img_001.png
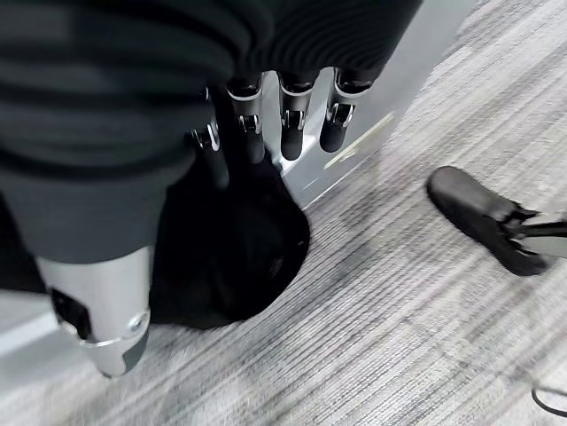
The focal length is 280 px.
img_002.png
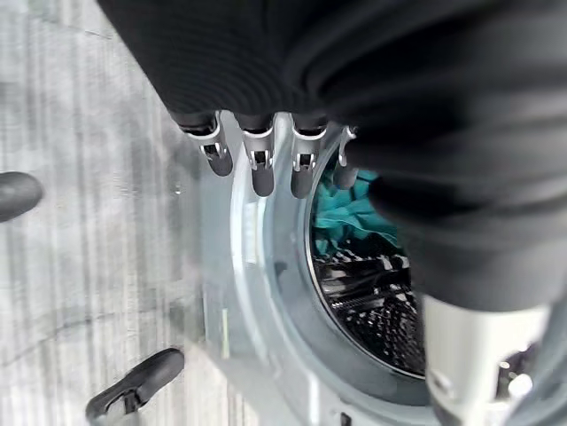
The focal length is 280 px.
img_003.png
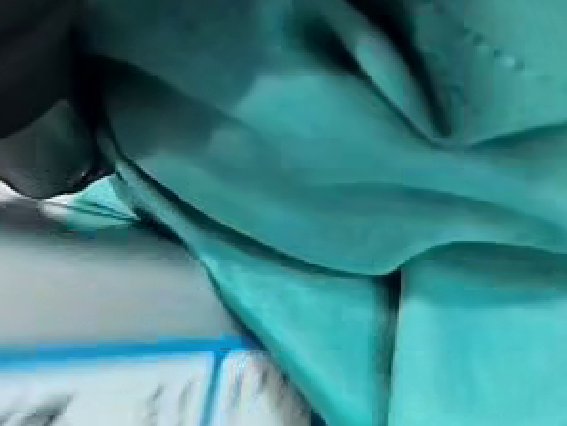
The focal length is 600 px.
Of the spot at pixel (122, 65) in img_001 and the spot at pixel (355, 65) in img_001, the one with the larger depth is the spot at pixel (355, 65) in img_001.
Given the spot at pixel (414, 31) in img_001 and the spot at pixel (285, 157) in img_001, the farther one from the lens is the spot at pixel (414, 31) in img_001.
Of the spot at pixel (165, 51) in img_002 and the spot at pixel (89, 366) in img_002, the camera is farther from the spot at pixel (89, 366) in img_002.
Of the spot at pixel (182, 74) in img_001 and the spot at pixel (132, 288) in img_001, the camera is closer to the spot at pixel (182, 74) in img_001.
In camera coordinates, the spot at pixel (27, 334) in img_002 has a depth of eighteen inches.
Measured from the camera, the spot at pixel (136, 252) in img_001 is three inches away.
